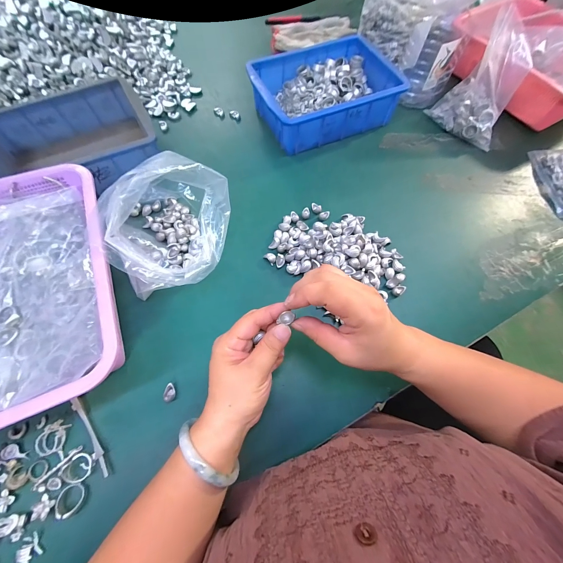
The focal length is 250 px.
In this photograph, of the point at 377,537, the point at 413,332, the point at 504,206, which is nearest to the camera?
the point at 377,537

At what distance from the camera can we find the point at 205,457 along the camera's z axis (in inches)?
8.45

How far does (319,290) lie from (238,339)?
3.57 inches

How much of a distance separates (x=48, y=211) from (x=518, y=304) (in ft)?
2.121

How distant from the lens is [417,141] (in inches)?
18.72

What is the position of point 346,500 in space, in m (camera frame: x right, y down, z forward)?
(0.047, 0.156, 0.182)

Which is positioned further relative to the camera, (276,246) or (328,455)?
(276,246)

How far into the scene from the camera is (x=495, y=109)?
43.7 centimetres

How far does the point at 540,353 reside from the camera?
1.071 metres

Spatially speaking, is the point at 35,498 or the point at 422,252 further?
the point at 422,252

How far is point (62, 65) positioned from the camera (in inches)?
18.23

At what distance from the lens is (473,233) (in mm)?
405

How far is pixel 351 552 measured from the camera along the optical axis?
15.4cm

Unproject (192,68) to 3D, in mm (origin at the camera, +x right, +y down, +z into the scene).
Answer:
(-197, -469, 563)

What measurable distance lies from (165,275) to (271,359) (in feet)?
0.542

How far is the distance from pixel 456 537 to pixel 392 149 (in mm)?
515

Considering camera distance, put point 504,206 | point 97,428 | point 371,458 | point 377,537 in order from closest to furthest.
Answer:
point 377,537
point 371,458
point 97,428
point 504,206

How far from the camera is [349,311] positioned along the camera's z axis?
0.194 metres

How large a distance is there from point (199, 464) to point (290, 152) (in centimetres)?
46.0

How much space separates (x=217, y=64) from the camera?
58.8 centimetres

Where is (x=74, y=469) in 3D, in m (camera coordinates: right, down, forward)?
(-0.219, 0.198, 0.269)

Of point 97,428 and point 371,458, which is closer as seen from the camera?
point 371,458

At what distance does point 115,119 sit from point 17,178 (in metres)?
0.214
